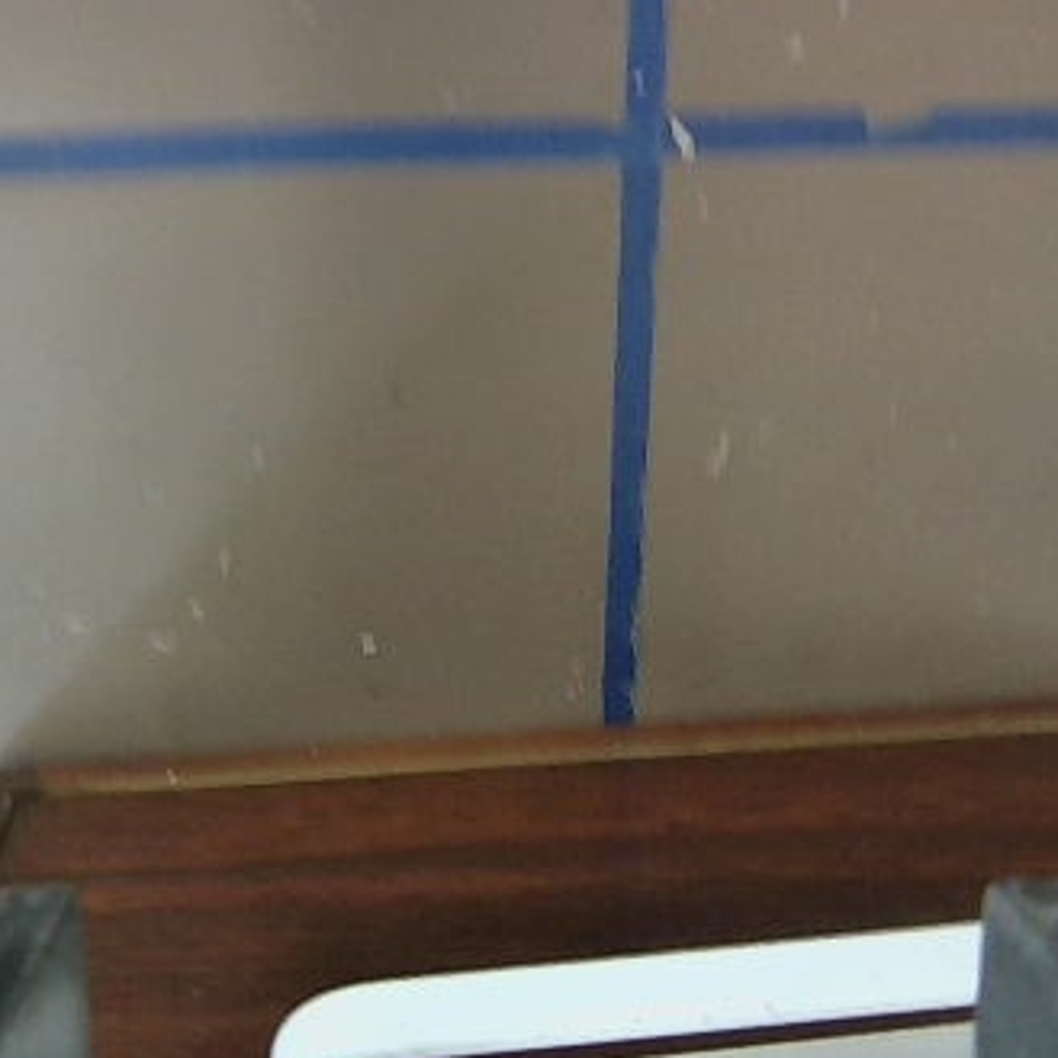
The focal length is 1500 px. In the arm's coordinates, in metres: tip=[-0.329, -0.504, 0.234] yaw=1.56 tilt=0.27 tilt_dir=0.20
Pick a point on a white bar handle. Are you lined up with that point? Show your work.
White bar handle: pixel (702, 992)
Going straight down, the gripper lands at: (432, 254)
Gap right in the image ≈ 0.045 m
Gap up in the image ≈ -0.114 m
Image right, in the arm's axes = (cos(yaw), sin(yaw)) = (cos(1.56), sin(1.56)) = (0.011, 1.000)
Image up, in the arm's axes = (-sin(yaw), cos(yaw)) = (-1.000, 0.011)
Move = gap right × image right + gap up × image up = 0.045 × (0.011, 1.000) + (-0.114) × (-1.000, 0.011) = (0.114, 0.044) m
Target = tip + move = (-0.329, -0.504) + (0.114, 0.044) = (-0.215, -0.460) m
Length of the move = √(0.114² + 0.044²) = 0.122 m
Lined up (within 0.02 m)? 0.122 ≥ 0.02, so no
